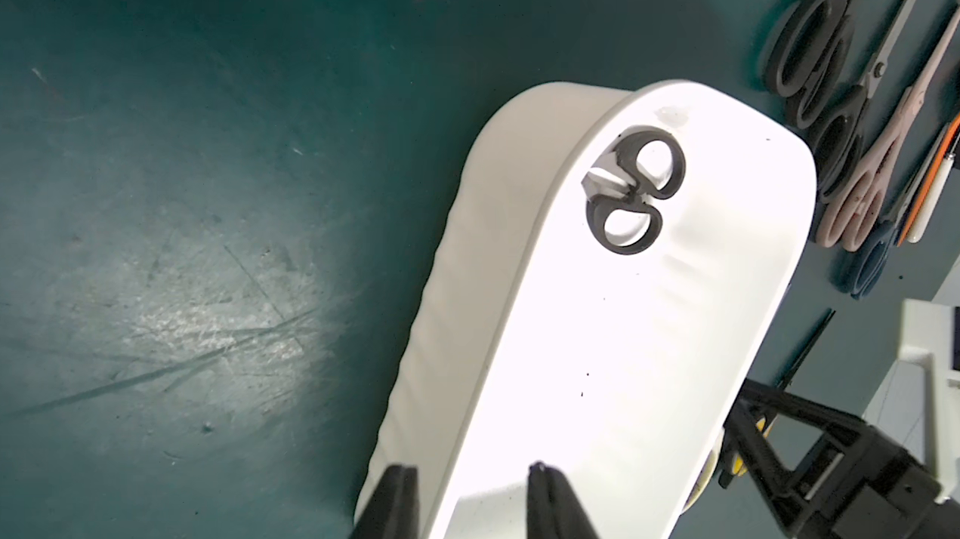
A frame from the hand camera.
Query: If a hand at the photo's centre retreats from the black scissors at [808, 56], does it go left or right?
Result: left
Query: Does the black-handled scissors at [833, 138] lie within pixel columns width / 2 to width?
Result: yes
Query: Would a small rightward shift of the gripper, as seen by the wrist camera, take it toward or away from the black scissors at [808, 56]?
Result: toward
